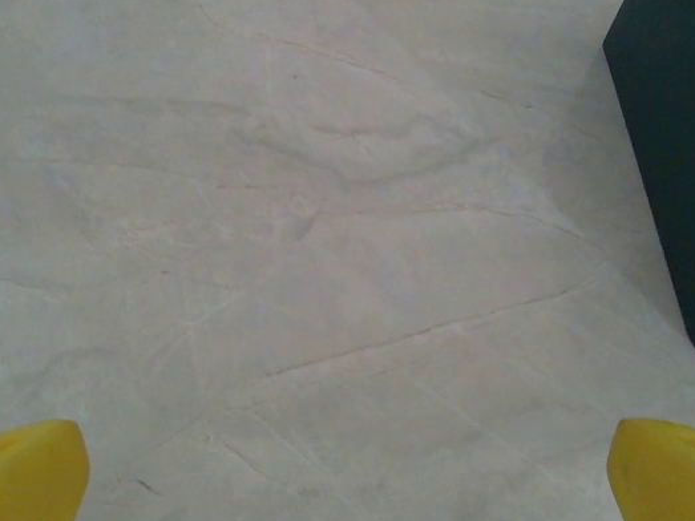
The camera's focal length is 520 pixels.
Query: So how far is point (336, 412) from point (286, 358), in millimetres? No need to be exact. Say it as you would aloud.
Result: twenty-one millimetres
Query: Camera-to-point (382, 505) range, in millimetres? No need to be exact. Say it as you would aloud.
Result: one hundred thirty millimetres
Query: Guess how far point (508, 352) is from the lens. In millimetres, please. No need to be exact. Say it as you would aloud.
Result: one hundred fifty-four millimetres
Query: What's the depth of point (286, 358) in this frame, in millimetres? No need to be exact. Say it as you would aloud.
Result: one hundred forty-nine millimetres
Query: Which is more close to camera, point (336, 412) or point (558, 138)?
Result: point (336, 412)
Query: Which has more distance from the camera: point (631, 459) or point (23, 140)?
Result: point (23, 140)
